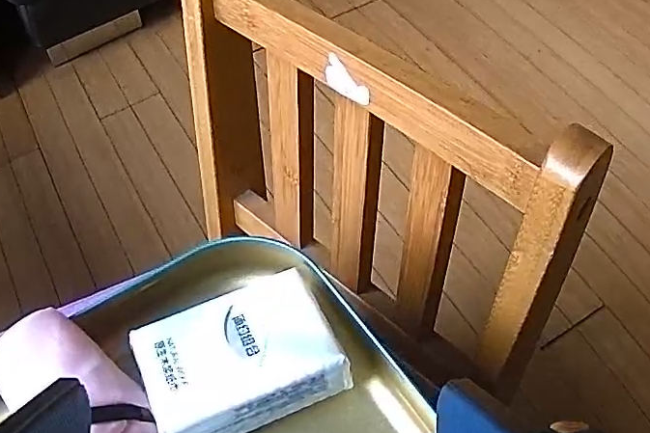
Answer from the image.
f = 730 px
The white tissue pack is approximately 7.0 cm in width.
As far as I can tell, the white tissue pack is 25.7 cm from the camera.
